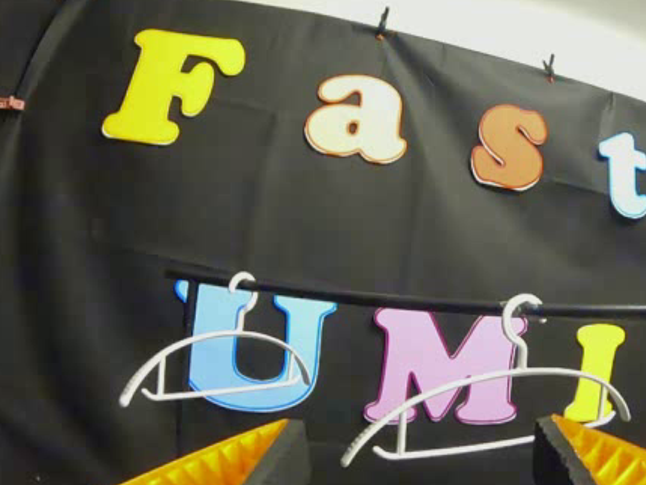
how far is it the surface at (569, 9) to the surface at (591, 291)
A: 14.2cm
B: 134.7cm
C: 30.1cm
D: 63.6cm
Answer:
B
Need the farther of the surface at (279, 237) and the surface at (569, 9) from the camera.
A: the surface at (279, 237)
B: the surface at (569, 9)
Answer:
B
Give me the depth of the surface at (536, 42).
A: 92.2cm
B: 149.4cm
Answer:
B
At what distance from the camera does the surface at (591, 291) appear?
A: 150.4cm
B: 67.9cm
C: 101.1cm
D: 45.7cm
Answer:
C
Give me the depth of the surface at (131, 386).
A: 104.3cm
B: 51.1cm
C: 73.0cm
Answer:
B
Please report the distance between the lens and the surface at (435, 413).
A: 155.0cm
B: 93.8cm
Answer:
B
